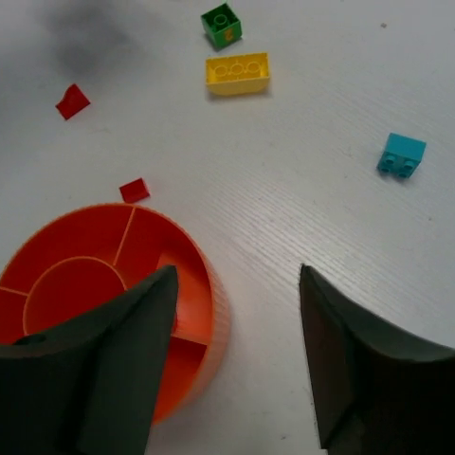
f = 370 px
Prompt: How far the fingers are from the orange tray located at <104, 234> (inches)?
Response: 6.4 inches

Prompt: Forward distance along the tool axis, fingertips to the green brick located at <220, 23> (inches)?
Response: 13.4 inches

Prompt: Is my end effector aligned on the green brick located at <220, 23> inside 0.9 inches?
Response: no

